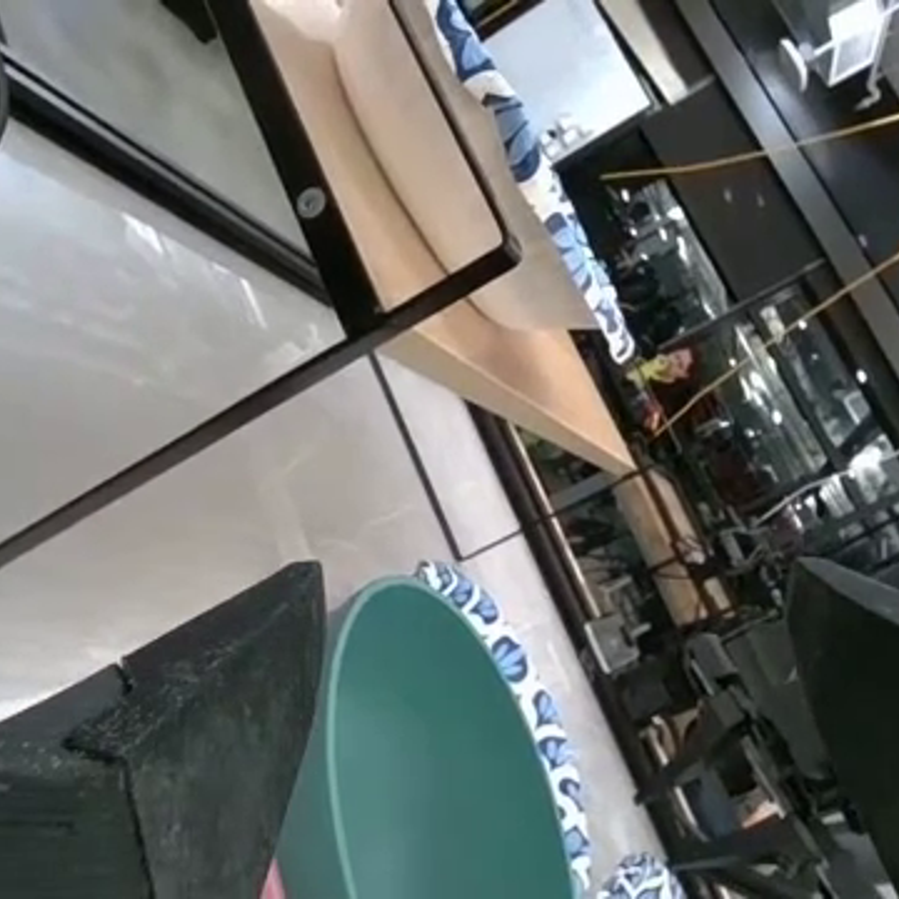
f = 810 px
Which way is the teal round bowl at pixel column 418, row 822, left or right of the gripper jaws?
left
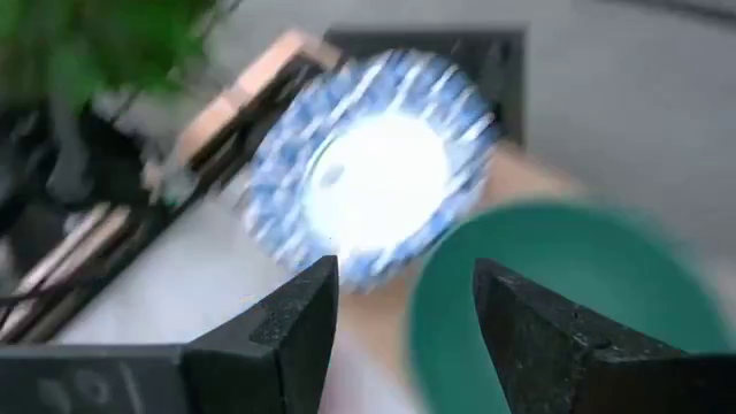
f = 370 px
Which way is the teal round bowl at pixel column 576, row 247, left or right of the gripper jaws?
right
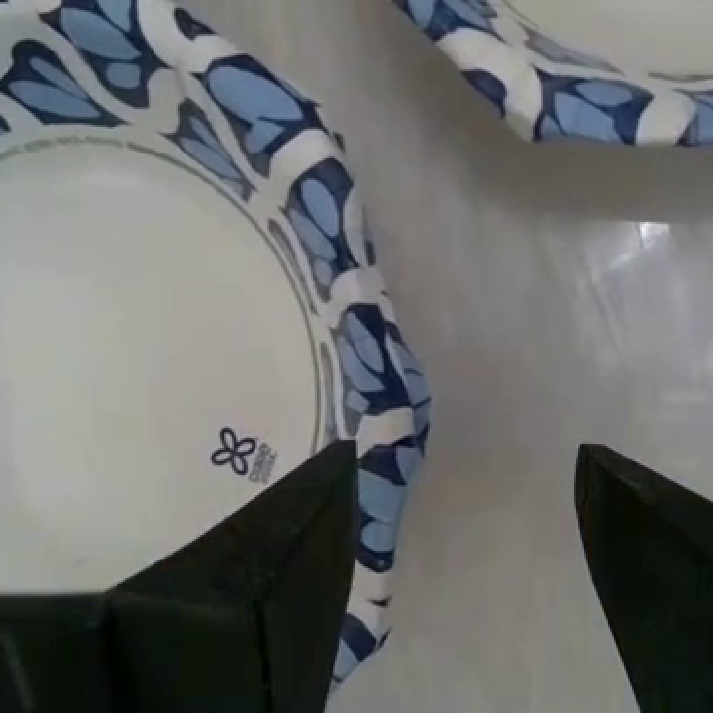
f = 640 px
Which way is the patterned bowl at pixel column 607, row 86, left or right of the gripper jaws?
right
